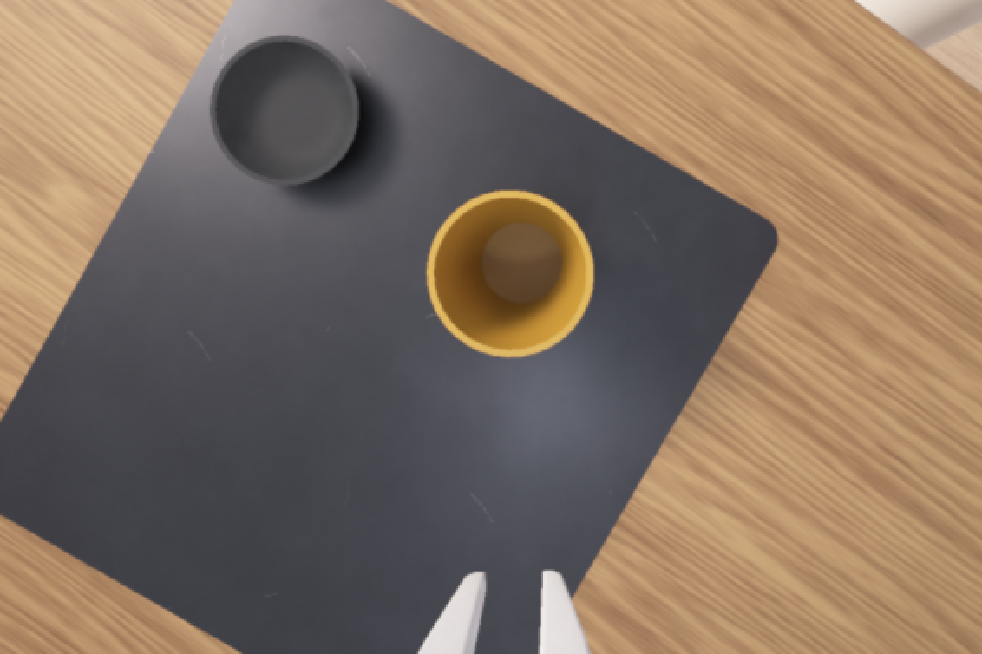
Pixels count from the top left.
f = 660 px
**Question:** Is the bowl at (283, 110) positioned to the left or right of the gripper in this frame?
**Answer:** Left.

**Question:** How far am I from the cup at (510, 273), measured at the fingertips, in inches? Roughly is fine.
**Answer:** 10 in.

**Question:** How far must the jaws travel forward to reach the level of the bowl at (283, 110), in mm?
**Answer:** 256 mm.

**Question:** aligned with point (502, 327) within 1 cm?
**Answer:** Nope.

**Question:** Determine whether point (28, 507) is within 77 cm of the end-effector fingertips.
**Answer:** Yep.

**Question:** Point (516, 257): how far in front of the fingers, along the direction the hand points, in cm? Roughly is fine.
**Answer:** 25 cm.

